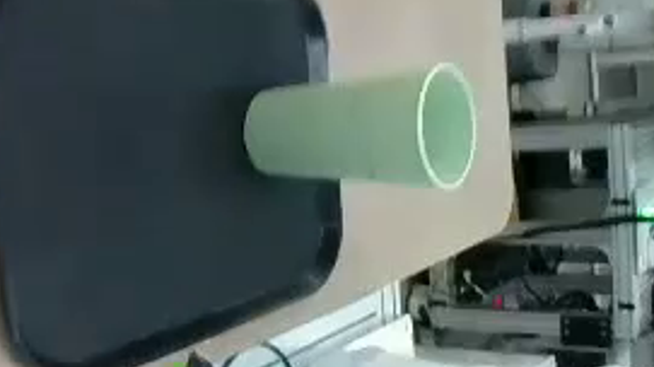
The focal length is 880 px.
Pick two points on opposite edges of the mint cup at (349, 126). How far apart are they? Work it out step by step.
Real size ≈ 17.3 cm
Endpoints: (244, 126), (474, 126)
Apparent size = 474 - 244 = 230 px
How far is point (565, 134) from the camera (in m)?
2.550
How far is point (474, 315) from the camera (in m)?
2.721
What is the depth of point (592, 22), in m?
2.382
